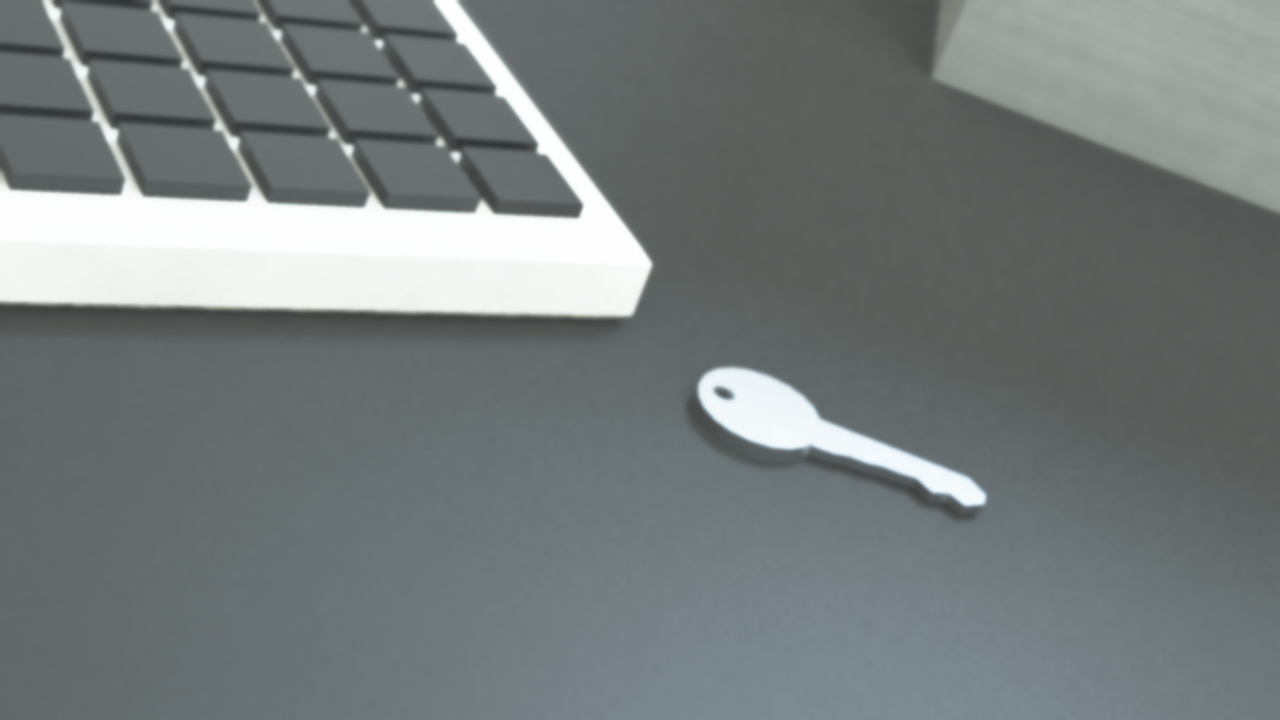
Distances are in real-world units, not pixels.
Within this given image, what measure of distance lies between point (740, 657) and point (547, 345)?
7.1cm

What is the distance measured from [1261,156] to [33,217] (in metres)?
0.301

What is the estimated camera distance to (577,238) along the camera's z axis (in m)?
0.329

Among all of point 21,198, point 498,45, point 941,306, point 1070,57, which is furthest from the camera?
point 1070,57

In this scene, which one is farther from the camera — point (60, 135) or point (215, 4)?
point (215, 4)

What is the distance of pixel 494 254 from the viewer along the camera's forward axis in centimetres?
31.9

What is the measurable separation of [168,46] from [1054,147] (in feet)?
0.723

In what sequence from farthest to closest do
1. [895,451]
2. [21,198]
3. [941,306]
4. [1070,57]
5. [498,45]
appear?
[1070,57], [498,45], [941,306], [895,451], [21,198]

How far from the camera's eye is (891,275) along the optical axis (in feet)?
1.272

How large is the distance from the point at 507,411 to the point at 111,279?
61 millimetres

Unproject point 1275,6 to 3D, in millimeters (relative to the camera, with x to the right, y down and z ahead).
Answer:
(142, -79, 460)

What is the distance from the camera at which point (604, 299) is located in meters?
0.334

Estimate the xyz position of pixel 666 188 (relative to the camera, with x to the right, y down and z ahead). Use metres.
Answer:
(0.005, -0.032, 0.387)

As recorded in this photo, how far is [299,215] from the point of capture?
30.7cm

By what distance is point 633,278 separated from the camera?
1.097 ft

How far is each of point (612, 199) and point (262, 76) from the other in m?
0.073

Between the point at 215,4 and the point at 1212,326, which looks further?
the point at 1212,326

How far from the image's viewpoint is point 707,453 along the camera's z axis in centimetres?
31.6

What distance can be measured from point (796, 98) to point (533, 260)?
138 mm

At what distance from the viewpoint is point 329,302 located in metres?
0.310

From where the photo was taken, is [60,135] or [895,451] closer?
[60,135]

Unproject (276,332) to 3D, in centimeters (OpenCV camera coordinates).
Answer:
(-5.4, -0.4, 30.5)

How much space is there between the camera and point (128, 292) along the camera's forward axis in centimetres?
29.3
